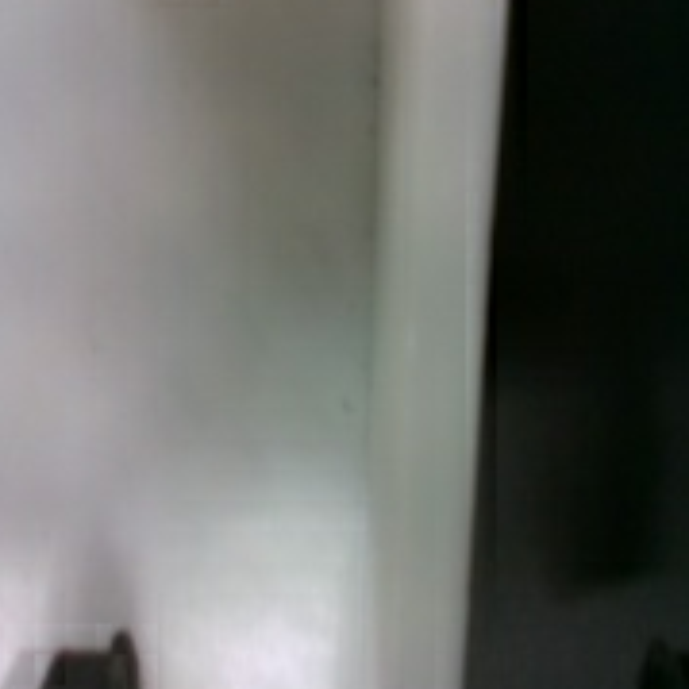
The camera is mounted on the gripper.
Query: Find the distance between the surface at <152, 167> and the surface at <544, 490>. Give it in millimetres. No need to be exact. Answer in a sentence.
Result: The actual distance between the surface at <152, 167> and the surface at <544, 490> is close to 61 mm.
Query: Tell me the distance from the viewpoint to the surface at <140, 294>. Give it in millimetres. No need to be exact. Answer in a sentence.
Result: The z-distance from the camera to the surface at <140, 294> is 78 mm.
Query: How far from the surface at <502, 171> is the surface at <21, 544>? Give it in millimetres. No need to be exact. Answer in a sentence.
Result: The surface at <502, 171> lies at a distance from the surface at <21, 544> of about 69 mm.
